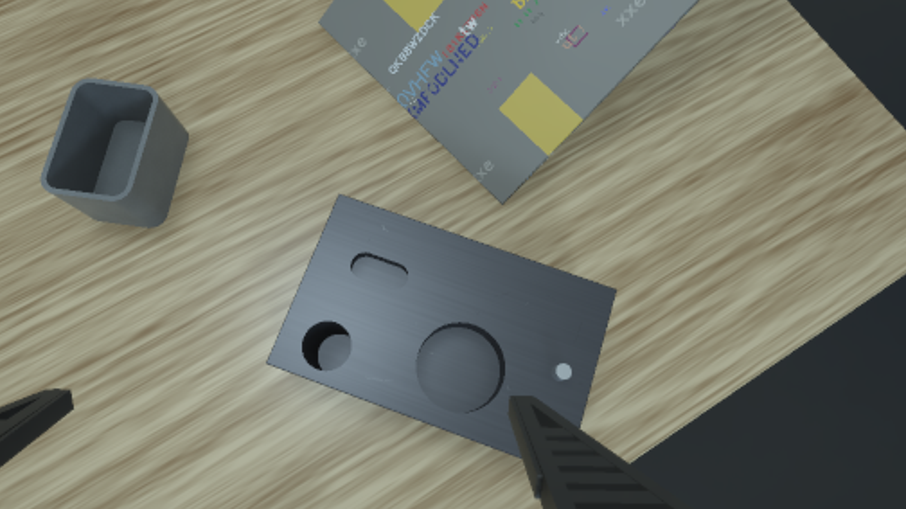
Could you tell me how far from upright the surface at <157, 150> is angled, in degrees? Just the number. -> 0
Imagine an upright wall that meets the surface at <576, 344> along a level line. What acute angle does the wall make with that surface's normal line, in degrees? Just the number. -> 0
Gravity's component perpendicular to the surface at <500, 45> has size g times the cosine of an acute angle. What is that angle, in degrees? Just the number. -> 29
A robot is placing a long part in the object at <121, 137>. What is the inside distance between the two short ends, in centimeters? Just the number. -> 6
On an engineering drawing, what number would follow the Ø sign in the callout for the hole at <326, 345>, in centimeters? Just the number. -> 2
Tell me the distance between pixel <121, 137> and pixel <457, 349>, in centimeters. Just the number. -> 23
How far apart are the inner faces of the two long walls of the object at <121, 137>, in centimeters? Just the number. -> 4
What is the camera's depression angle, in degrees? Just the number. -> 72
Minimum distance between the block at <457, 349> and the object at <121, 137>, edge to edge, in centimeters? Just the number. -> 10
